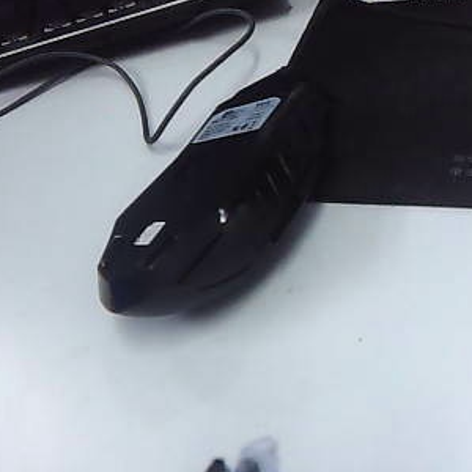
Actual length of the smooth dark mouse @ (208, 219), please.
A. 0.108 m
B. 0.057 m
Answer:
A.
